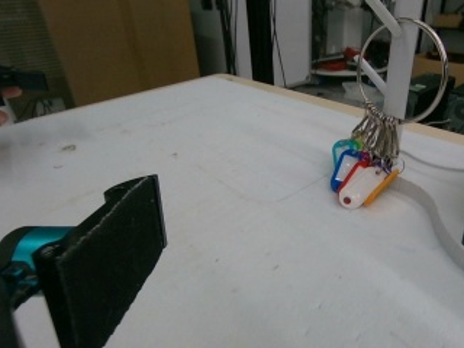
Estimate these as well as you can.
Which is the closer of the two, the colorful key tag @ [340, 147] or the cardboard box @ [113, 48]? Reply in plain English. Between the colorful key tag @ [340, 147] and the cardboard box @ [113, 48], the one more in the foreground is the colorful key tag.
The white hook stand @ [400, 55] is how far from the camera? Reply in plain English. The image puts the white hook stand @ [400, 55] at a depth of 26.3 cm.
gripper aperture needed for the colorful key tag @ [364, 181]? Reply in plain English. To fit around the colorful key tag @ [364, 181], the fingers should spread 2.2 cm.
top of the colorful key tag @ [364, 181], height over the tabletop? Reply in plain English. The top of the colorful key tag @ [364, 181] is 2.3 cm above the tabletop.
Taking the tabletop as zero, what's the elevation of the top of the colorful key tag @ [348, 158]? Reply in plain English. Measured up from the tabletop, the highest point of the colorful key tag @ [348, 158] is at 3.0 cm.
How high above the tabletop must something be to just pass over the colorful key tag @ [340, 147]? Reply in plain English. The top of the colorful key tag @ [340, 147] is 3.6 cm above the tabletop.
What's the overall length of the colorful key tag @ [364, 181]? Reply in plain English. Measured end to end, the colorful key tag @ [364, 181] is approximately 4.7 cm.
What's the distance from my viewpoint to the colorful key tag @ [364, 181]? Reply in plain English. From the viewpoint of this photo, the colorful key tag @ [364, 181] is 28.3 cm away.
